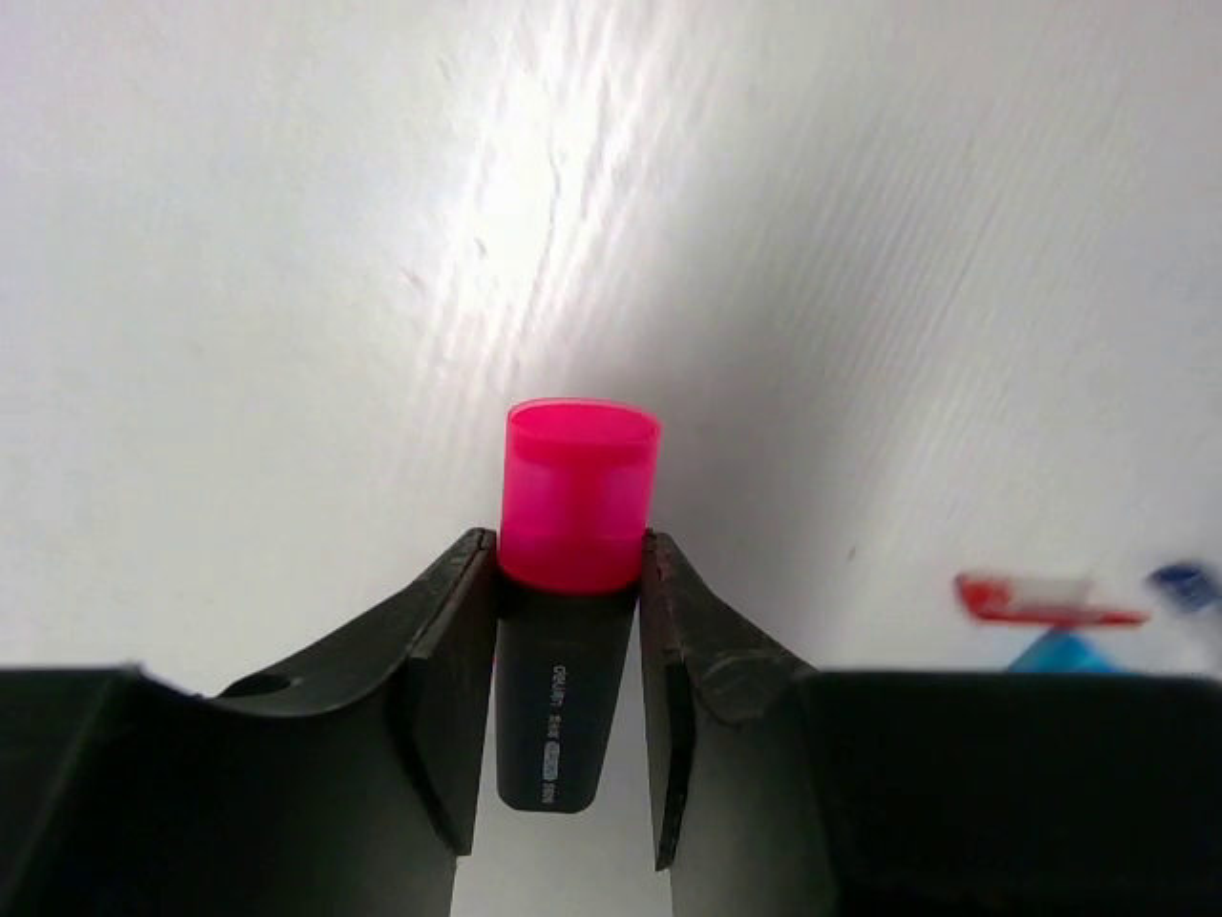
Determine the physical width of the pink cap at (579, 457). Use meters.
That'd be about 0.025 meters.
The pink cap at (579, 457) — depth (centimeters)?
Around 12.3 centimeters.
